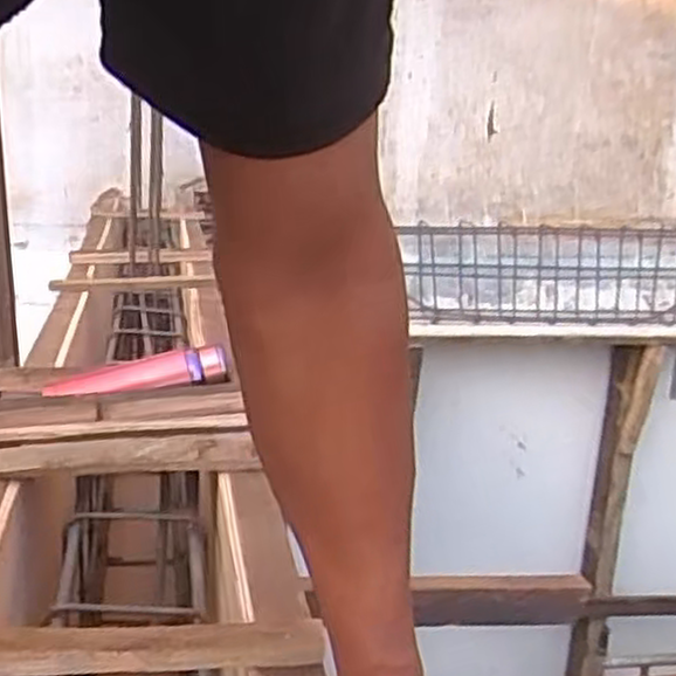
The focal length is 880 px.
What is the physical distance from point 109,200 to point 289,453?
260.4cm

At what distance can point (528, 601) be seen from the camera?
1.559 m

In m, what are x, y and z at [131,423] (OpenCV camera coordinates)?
(-0.228, 0.095, 0.955)

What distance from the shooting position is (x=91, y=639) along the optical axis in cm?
60.2

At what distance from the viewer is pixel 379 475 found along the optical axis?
42.8 cm

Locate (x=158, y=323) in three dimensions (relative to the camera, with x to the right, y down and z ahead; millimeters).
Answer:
(-366, -30, 1774)

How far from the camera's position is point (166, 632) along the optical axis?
24.01 inches

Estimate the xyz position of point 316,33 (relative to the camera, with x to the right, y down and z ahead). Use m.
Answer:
(-0.008, -0.111, 0.323)

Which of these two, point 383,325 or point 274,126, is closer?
point 274,126

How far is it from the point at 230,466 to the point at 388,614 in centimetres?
48.7

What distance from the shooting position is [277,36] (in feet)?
1.080

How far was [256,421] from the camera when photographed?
42.3 cm

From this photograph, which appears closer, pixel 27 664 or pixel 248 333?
pixel 248 333

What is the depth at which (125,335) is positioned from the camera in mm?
1649

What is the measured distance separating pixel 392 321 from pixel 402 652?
173 mm

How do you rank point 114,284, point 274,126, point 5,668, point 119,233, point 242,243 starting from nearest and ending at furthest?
point 274,126, point 242,243, point 5,668, point 114,284, point 119,233

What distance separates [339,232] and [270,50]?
76mm

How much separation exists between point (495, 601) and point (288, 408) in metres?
1.306

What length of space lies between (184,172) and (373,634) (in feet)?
8.478

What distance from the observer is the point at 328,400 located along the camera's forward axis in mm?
398

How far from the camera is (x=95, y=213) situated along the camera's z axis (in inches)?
112.27

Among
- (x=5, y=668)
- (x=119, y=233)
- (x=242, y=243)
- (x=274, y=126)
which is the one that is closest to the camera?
(x=274, y=126)

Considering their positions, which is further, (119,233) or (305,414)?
(119,233)
